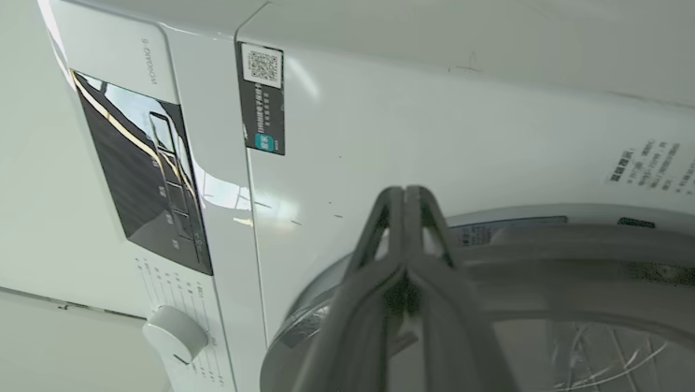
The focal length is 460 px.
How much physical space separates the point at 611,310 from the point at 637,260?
40 mm

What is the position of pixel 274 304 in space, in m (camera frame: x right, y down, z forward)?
(-0.057, 0.085, 0.374)

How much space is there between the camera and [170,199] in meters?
0.340

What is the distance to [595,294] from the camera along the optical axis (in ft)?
0.809

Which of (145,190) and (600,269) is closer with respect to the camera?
(600,269)

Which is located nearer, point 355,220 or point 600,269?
point 600,269

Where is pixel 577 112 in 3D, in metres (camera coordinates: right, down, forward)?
(0.118, -0.043, 0.224)

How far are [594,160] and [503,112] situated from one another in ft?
0.188

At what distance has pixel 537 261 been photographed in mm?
245

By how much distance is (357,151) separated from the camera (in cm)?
26.7

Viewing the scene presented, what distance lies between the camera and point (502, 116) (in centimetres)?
23.5

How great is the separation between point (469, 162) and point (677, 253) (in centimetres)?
12.6

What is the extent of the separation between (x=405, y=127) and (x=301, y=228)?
0.354 feet

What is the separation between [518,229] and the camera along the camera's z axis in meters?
0.267

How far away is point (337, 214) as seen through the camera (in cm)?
29.8

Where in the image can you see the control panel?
(142, 161)

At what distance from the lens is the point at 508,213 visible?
0.269 m
